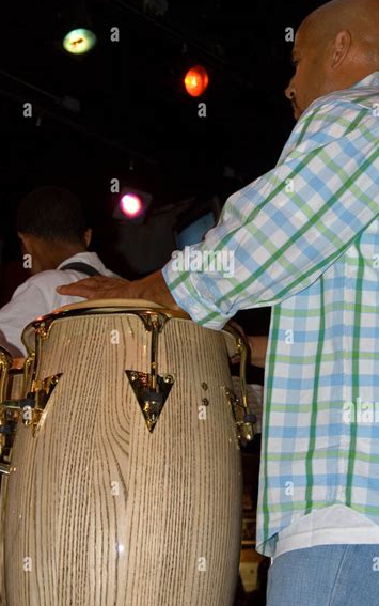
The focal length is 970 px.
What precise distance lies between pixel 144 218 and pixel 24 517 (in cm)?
403

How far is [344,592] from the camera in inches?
48.4

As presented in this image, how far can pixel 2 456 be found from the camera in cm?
188

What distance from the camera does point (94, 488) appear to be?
1.58 meters

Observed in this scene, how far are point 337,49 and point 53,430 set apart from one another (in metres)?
0.79

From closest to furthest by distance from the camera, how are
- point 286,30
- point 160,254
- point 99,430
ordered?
point 99,430 → point 286,30 → point 160,254

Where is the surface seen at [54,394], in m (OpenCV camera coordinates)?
(-0.23, 0.16, 1.69)

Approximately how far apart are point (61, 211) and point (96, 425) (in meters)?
1.55

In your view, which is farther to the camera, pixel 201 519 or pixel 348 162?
pixel 201 519

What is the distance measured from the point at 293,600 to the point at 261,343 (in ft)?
2.69

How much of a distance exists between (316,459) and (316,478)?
3cm

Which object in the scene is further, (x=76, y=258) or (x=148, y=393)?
(x=76, y=258)

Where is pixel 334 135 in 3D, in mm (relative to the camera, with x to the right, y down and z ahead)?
(202, -233, 1338)

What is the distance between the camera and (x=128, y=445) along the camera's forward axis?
160 centimetres

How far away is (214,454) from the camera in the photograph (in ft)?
5.50

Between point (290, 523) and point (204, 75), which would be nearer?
point (290, 523)

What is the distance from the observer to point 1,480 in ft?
6.65

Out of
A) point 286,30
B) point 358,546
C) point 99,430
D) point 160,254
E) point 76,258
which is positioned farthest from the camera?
point 160,254

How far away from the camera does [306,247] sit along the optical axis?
134cm

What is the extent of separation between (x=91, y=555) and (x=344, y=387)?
536 millimetres

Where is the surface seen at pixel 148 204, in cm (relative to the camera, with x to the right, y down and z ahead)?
(-23, -56, 551)

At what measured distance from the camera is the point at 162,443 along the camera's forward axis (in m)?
1.63

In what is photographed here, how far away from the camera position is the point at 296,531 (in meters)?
1.30
